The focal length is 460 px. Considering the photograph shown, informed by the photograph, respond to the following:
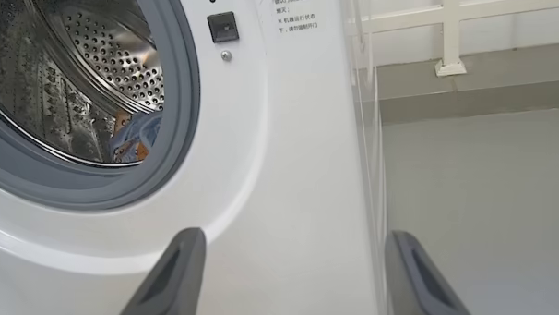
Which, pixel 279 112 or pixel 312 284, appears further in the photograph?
pixel 312 284

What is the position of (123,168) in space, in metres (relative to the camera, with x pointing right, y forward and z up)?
(-0.170, 0.496, -0.013)

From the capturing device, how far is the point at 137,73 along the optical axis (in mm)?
730

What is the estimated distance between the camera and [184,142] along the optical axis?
0.417 m

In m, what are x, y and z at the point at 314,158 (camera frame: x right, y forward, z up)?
(0.030, 0.377, -0.002)

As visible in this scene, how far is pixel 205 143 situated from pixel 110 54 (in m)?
0.405

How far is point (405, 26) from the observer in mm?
1081

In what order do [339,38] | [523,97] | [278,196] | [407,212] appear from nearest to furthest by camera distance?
[339,38] < [278,196] < [407,212] < [523,97]

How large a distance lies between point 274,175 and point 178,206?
4.75 inches

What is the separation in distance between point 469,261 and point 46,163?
0.596 meters

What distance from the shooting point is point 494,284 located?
630mm

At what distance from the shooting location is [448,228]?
29.49 inches

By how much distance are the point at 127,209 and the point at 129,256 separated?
0.063 m

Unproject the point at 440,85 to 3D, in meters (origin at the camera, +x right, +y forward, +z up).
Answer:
(0.380, 1.063, 0.166)

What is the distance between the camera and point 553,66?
1.048m

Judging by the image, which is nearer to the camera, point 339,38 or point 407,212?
point 339,38

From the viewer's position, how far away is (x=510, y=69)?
1.077m

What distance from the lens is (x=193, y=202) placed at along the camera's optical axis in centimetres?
44.7

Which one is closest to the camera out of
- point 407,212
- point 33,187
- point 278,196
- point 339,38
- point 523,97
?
point 339,38

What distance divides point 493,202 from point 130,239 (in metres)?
0.613

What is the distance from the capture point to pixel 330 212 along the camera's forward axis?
0.402 m

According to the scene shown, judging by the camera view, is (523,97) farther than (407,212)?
Yes

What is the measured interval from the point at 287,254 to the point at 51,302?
32.0 centimetres
